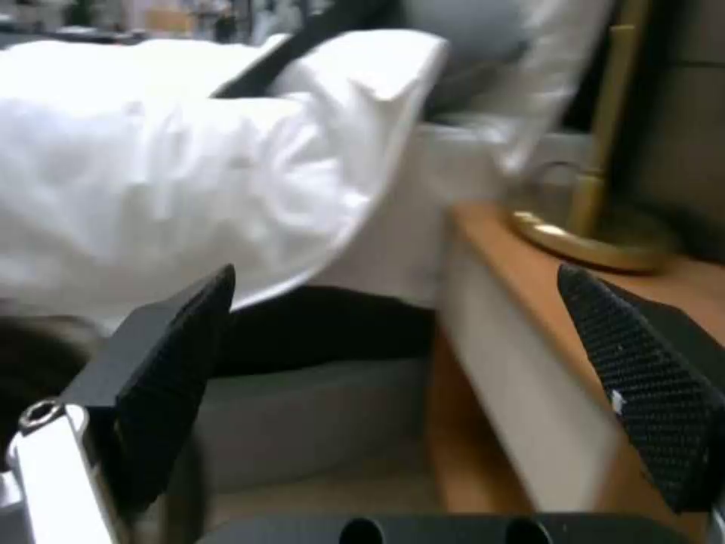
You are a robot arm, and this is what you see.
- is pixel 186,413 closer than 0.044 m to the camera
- No
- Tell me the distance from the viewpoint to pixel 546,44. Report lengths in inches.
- The depth is 24.0 in.
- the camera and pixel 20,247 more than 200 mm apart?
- Yes
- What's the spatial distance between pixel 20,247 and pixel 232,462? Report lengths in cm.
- approx 43.7 cm
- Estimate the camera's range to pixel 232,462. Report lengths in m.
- Estimated at 0.725 m.
